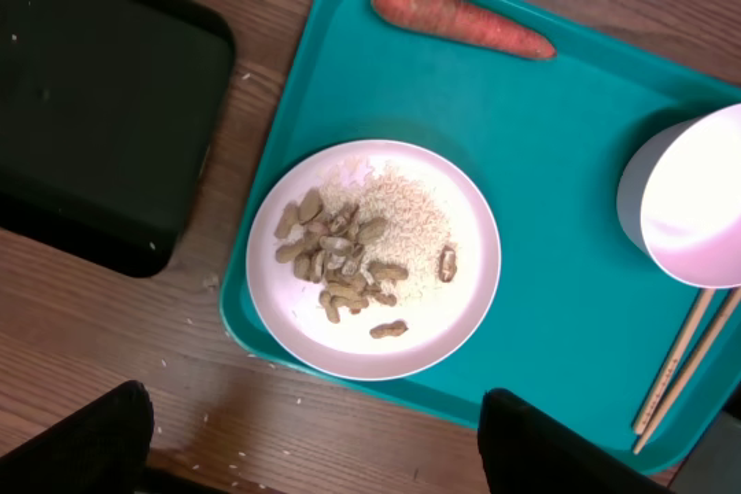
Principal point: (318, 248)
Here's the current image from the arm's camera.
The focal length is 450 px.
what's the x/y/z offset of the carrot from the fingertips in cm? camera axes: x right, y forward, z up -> (8.7, 18.4, 17.7)
